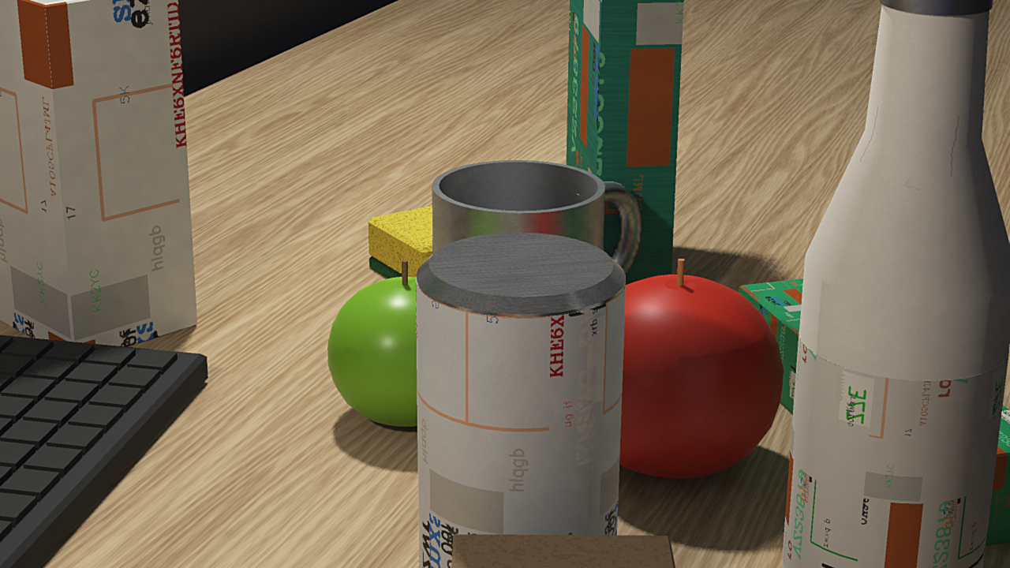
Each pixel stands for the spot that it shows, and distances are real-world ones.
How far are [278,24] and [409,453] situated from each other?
755 millimetres

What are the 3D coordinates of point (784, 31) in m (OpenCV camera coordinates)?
(0.226, -0.204, 1.403)

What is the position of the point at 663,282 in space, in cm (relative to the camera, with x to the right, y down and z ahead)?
(6.0, -0.1, 66.2)

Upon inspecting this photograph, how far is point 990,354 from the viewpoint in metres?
0.486

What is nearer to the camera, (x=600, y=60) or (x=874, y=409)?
(x=874, y=409)

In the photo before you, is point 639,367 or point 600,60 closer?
point 639,367

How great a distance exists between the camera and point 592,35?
81.2 cm

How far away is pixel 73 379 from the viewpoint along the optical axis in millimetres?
716

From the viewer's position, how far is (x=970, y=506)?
1.647 feet

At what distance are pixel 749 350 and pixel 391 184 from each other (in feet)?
1.363

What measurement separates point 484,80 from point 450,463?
0.733m

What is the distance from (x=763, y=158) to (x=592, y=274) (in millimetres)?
556

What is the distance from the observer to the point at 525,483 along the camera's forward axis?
0.537 m

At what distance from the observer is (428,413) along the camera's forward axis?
1.795ft

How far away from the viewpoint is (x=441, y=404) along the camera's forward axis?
21.22 inches

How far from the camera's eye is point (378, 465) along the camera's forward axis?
2.239 ft

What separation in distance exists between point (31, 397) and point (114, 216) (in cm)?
10.1

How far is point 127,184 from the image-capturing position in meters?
0.766

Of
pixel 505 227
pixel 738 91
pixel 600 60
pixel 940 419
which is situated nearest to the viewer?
pixel 940 419

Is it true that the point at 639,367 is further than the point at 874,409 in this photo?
Yes

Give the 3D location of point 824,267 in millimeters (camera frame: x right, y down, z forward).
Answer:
(90, -5, 490)

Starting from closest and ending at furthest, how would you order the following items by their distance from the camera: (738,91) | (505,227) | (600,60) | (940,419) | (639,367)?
1. (940,419)
2. (639,367)
3. (505,227)
4. (600,60)
5. (738,91)

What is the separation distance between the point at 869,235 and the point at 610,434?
11.5cm
